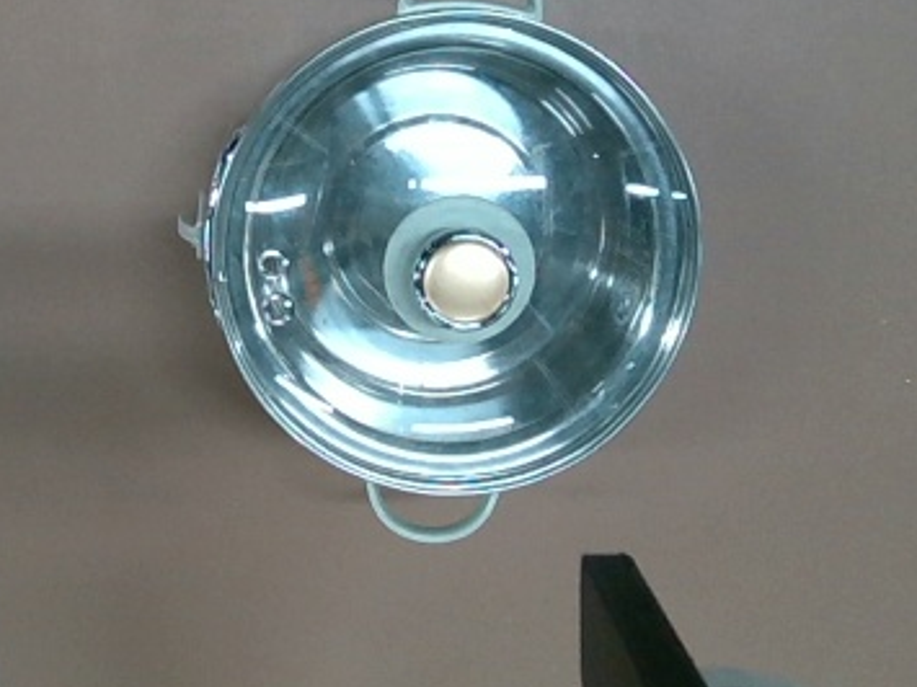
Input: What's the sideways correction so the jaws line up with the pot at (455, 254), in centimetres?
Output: Should be 5.9 cm to the right.
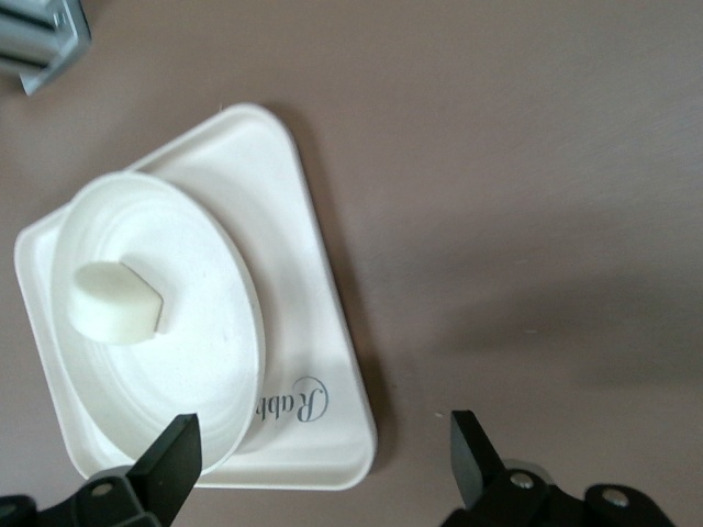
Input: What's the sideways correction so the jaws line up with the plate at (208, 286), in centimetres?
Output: Should be 8.2 cm to the left.
